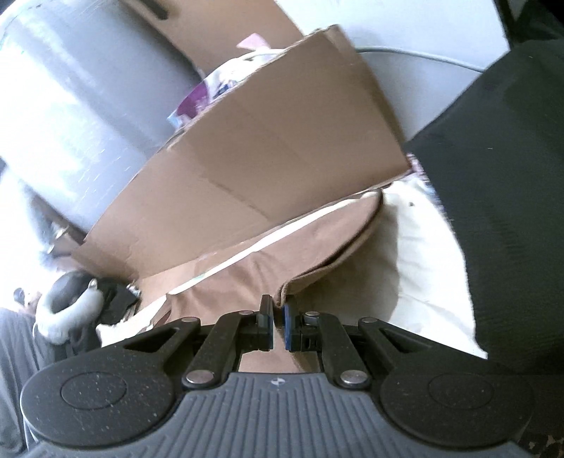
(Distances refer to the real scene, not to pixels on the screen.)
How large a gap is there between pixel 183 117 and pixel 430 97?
12.93 inches

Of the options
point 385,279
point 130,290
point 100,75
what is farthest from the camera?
point 130,290

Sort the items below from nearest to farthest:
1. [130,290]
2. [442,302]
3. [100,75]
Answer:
[442,302]
[100,75]
[130,290]

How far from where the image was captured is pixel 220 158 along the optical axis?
0.292 meters

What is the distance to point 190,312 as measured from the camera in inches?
15.95

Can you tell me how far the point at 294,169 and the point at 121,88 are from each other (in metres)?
0.372

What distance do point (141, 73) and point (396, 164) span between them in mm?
495

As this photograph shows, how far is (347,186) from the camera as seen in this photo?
0.317 metres

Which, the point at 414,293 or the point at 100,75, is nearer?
the point at 414,293

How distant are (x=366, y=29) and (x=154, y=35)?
0.502 m

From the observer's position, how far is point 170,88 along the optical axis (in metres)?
0.443

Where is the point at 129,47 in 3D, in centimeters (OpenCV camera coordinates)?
(-31.5, -39.5, 35.0)

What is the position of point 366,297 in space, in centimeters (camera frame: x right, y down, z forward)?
(8.0, 5.5, 23.9)

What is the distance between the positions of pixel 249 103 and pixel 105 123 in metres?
0.319

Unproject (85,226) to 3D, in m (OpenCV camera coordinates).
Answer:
(-0.532, -0.040, 0.552)

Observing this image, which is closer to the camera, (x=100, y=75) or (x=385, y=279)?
(x=385, y=279)

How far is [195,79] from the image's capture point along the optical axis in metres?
0.501

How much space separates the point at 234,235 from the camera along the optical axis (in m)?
0.443

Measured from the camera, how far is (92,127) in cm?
34.4

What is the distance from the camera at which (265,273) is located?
0.340 m

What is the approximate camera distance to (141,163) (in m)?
0.413

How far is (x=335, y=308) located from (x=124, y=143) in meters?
0.439

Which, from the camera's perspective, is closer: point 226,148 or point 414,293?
point 414,293
